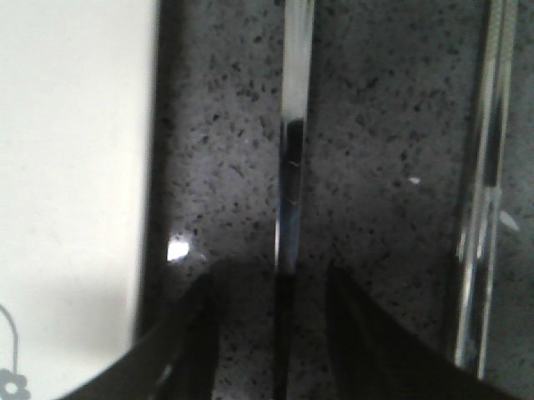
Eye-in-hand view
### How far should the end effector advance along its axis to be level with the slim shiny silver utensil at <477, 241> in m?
0.013

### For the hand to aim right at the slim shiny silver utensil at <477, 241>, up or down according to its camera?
up

